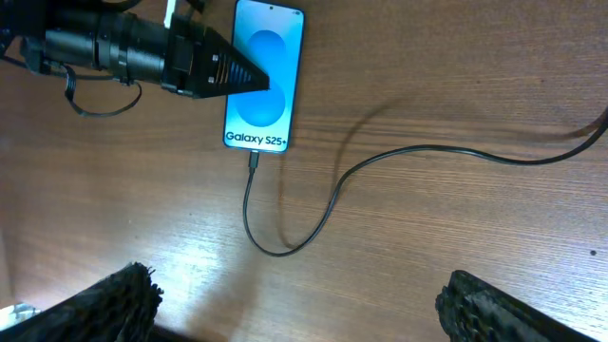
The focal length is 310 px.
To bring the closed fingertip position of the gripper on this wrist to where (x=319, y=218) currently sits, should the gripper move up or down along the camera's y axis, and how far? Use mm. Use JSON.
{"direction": "down", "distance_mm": 23}

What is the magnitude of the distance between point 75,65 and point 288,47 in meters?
0.204

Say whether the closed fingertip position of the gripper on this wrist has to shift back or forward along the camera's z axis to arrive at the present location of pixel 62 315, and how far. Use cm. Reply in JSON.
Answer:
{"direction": "back", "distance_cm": 3.2}

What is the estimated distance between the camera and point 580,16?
243 mm

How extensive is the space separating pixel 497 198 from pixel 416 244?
0.289 ft

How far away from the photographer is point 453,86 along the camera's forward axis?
0.944 feet

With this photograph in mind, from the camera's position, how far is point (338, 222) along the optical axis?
35.4 centimetres

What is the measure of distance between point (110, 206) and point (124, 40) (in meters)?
0.378

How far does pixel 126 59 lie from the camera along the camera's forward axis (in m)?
0.268

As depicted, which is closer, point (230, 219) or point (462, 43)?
point (462, 43)

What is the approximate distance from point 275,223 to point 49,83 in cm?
53.4

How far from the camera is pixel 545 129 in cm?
26.1

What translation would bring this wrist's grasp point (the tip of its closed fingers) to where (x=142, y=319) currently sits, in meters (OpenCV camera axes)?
(-0.046, 0.009, -0.005)

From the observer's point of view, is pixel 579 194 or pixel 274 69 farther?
pixel 274 69

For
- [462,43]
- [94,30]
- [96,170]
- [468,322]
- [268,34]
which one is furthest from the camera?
[96,170]

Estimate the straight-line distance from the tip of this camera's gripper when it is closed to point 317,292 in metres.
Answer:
0.305

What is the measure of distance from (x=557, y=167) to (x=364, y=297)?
22.7 centimetres

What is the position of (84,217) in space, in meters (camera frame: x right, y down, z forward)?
(-0.412, 0.090, 0.580)

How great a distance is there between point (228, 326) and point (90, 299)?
0.433 metres

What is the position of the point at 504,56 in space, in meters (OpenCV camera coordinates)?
(0.178, -0.099, 0.267)

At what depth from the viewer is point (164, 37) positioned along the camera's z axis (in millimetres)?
271

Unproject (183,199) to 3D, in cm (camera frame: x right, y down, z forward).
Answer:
(-17.5, 4.5, 45.9)

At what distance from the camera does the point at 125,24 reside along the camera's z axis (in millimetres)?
261

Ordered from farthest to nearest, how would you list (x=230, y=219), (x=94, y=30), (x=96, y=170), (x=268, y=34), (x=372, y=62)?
1. (x=96, y=170)
2. (x=230, y=219)
3. (x=268, y=34)
4. (x=372, y=62)
5. (x=94, y=30)

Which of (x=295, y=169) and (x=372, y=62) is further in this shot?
(x=295, y=169)

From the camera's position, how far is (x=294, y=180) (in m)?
0.373

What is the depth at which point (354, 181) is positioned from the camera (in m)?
0.340
